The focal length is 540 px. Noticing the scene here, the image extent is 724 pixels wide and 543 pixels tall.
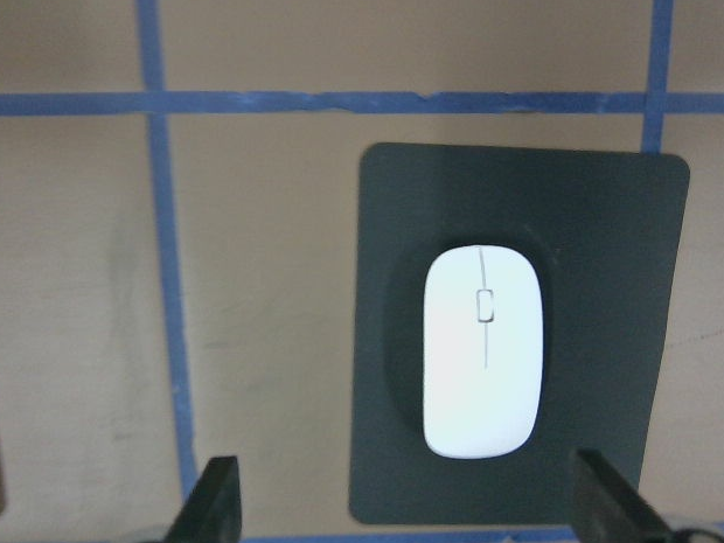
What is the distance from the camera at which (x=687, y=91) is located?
0.277 meters

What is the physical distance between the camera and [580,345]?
0.999 ft

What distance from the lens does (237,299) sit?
29.1 cm

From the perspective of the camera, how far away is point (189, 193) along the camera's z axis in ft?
0.909

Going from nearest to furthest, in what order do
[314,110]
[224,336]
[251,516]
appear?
1. [314,110]
2. [224,336]
3. [251,516]

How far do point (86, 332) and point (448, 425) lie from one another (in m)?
0.200

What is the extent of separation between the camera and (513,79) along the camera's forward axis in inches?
10.71

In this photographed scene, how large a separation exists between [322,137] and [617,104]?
5.95 inches

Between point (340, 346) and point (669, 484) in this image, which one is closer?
point (340, 346)

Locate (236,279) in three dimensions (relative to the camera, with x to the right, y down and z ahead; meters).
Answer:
(-0.067, 0.004, 0.288)

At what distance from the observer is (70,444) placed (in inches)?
11.96

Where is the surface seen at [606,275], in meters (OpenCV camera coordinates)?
(0.133, 0.002, 0.296)

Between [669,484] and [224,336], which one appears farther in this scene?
[669,484]

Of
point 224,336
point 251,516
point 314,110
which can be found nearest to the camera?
point 314,110

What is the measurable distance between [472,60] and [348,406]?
0.195 metres

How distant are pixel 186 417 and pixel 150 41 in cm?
19.7

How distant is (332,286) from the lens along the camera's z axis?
0.956 ft

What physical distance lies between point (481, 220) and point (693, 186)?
0.114 meters

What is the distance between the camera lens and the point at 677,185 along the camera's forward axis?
11.32 inches

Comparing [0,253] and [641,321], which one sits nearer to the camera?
[0,253]

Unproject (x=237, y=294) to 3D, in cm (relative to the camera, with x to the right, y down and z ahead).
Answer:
(-6.6, 1.2, 29.0)

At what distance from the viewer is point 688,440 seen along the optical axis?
0.323 metres

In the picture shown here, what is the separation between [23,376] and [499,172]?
27.6 cm
